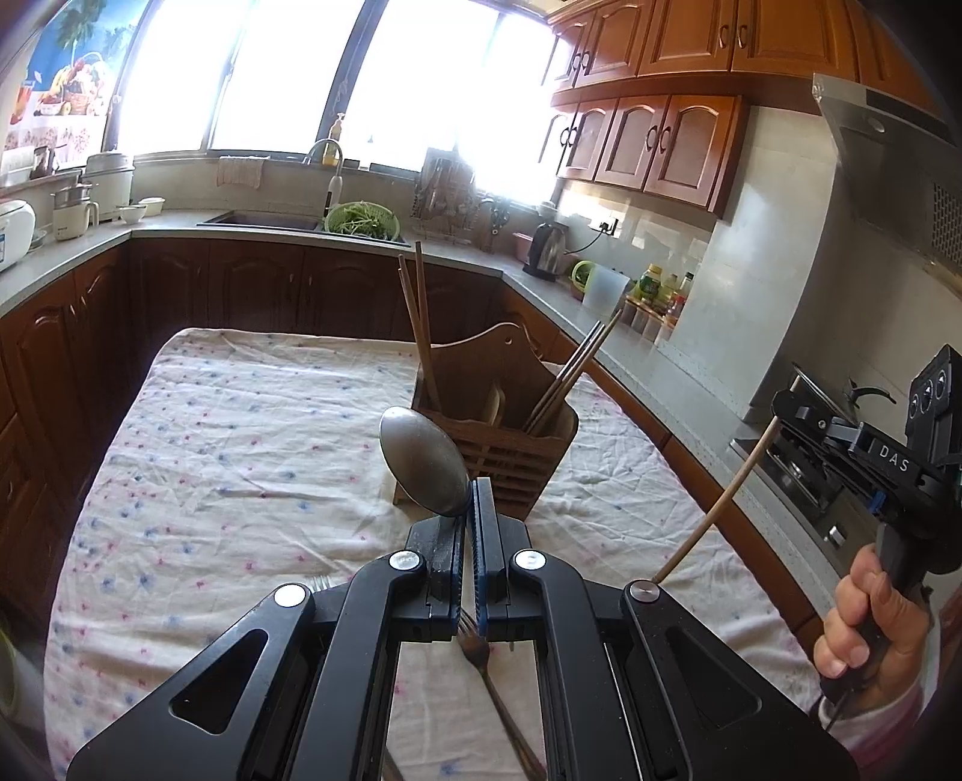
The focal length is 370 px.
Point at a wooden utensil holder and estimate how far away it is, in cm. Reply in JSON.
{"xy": [519, 462], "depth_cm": 33.2}
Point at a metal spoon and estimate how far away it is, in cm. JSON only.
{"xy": [422, 456], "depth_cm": 9.6}
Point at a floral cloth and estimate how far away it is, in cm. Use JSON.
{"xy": [245, 476], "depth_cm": 31.7}
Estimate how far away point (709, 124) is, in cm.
70.0
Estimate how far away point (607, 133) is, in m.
1.126
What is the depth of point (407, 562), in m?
0.077
